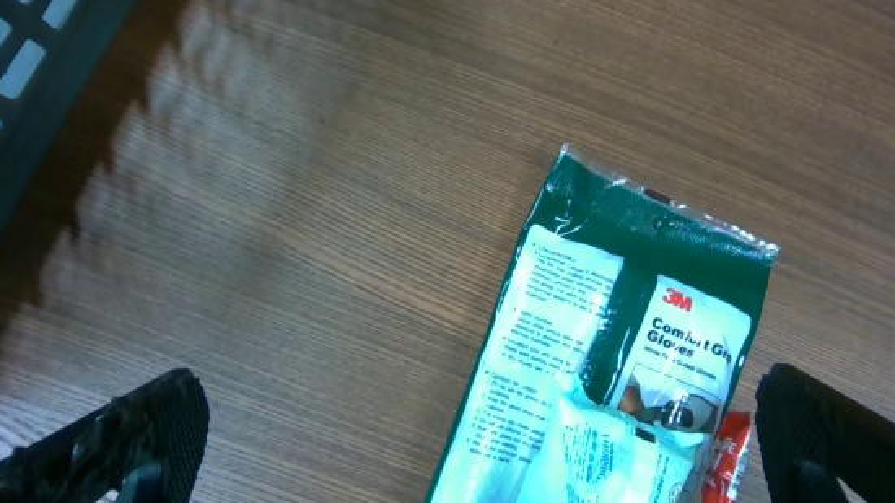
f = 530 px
[request] For the red packet at (721, 481), what's the left/right correction for the gripper (cm)?
[reply] right by 11.3 cm
[request] how far till the fingertips are even with the red packet at (721, 481)
Answer in cm.
[reply] about 9.5 cm
